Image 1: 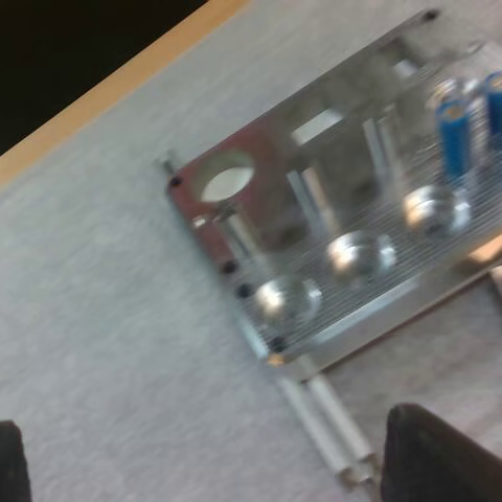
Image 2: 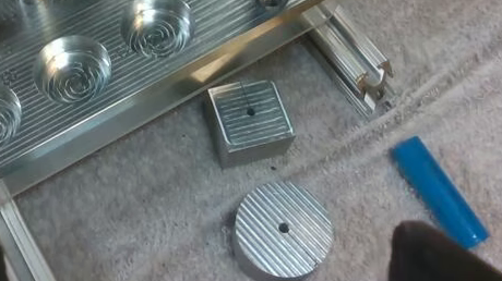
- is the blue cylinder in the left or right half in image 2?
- Right.
